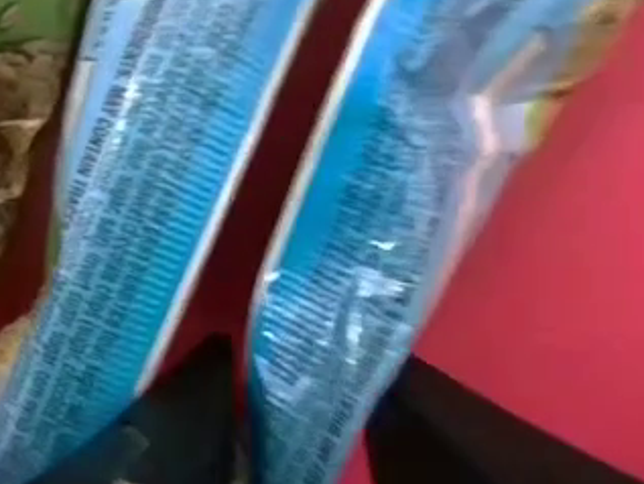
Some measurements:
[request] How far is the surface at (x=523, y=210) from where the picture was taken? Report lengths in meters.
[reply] The camera is 0.125m from the surface at (x=523, y=210).
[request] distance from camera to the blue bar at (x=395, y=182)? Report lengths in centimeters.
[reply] Looks like 7.8cm.
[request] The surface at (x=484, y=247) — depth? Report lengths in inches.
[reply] It's about 5.0in away.
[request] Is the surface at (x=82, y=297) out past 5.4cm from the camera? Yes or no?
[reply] yes
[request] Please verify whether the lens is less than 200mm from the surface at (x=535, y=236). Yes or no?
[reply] yes
